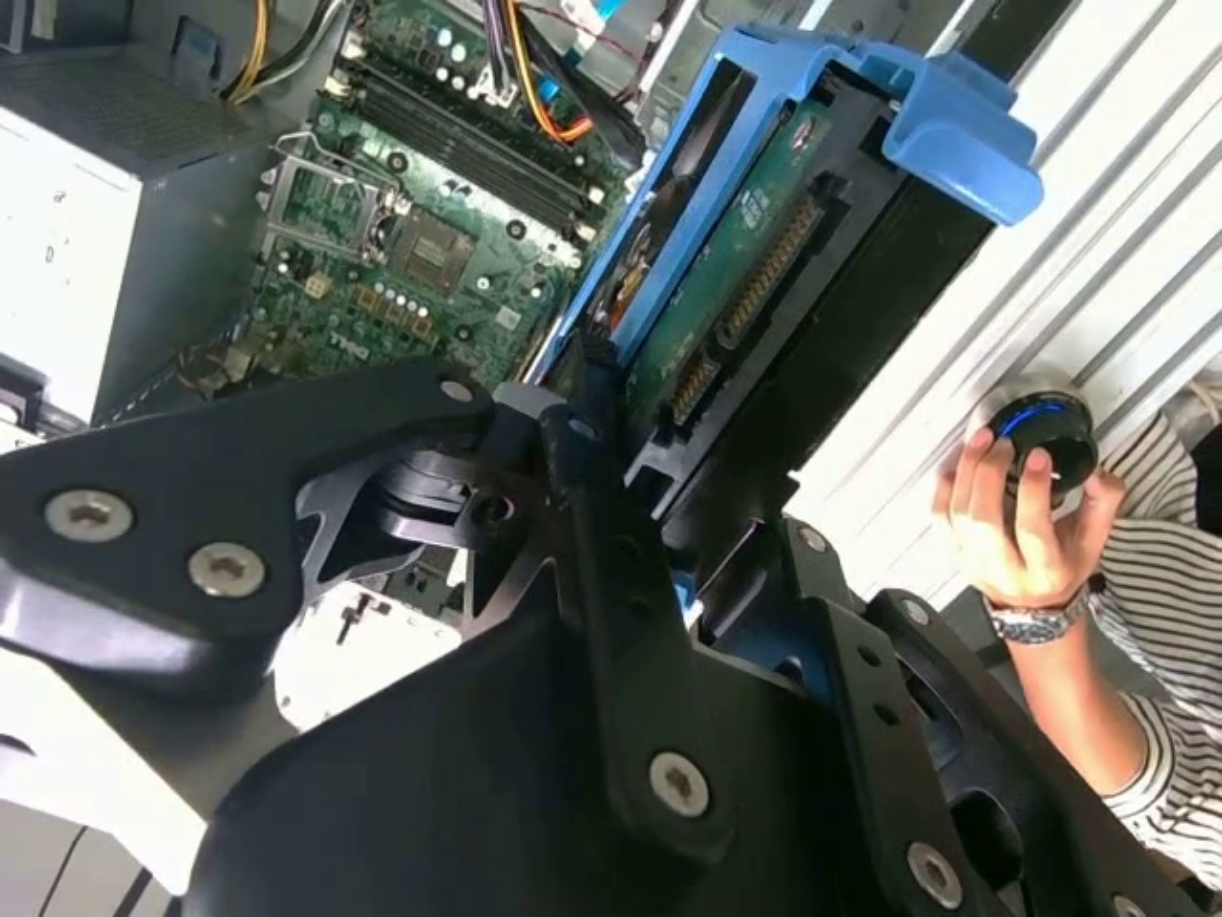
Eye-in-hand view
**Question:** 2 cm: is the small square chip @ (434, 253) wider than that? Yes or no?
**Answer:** Yes

